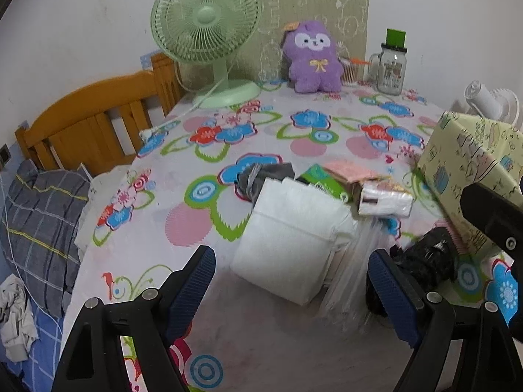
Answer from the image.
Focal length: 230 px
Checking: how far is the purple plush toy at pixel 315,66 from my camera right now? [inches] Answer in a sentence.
From the viewpoint of this photo, the purple plush toy at pixel 315,66 is 19.1 inches away.
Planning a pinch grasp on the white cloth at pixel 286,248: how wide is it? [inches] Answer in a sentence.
The real width of the white cloth at pixel 286,248 is roughly 2.8 inches.
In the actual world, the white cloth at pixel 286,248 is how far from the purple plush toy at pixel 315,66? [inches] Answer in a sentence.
The white cloth at pixel 286,248 and the purple plush toy at pixel 315,66 sit about 18.6 inches from each other.
